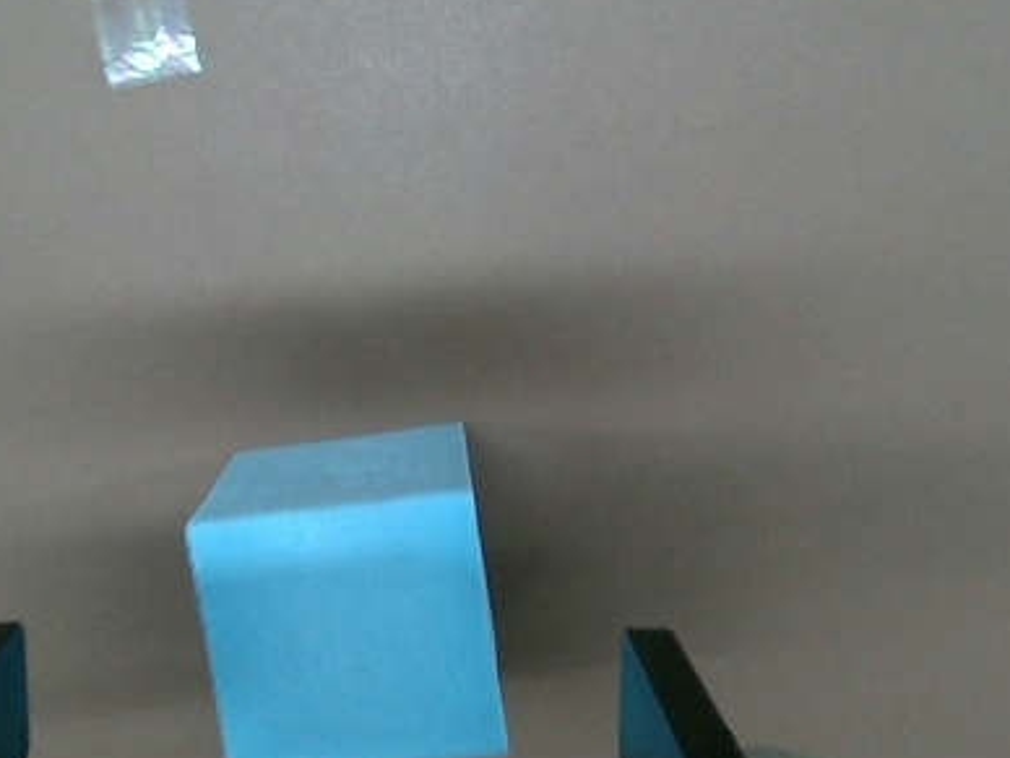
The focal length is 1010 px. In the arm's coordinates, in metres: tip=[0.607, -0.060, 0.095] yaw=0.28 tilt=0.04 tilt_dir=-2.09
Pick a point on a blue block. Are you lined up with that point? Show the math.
Blue block: at (339, 574)
Going straight down, the gripper lands at: (339, 581)
Error right in the picture: about -0.001 m
Error up in the picture: about 0.001 m
Picture right, in the arm's axes = (cos(yaw), sin(yaw)) = (cos(0.28), sin(0.28)) = (0.961, 0.276)
Picture up, in the arm's axes = (-sin(yaw), cos(yaw)) = (-0.276, 0.961)
Move = error right * picture right + error up * picture up = -0.001 * (0.961, 0.276) + 0.001 * (-0.276, 0.961) = (-0.001, 0.001) m
Target = tip + move = (0.607, -0.060) + (-0.001, 0.001) = (0.606, -0.059) m
Distance to move = sqrt((-0.001)^2 + 0.001^2) = 0.001 m
Lined up (within 0.02 m)? 0.001 < 0.02, so yes
